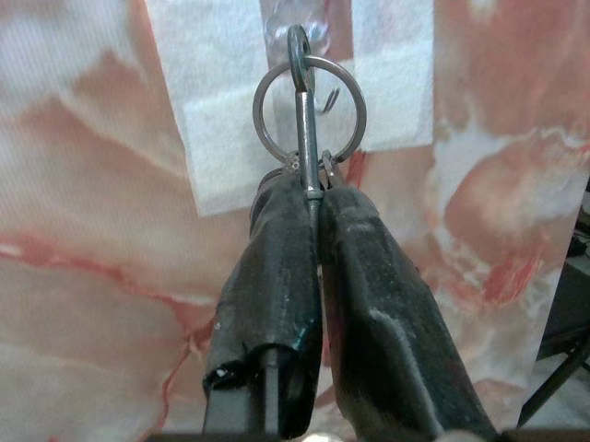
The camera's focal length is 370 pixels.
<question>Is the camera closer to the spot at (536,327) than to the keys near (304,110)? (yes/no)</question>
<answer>No</answer>
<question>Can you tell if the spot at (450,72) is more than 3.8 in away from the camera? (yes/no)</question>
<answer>Yes</answer>
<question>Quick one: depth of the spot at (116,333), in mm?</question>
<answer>Roughly 140 mm</answer>
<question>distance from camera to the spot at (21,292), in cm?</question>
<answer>Roughly 12.4 cm</answer>
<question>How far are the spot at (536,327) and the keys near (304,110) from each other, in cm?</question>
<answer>Roughly 20.7 cm</answer>
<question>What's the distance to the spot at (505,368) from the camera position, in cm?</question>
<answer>Roughly 22.7 cm</answer>
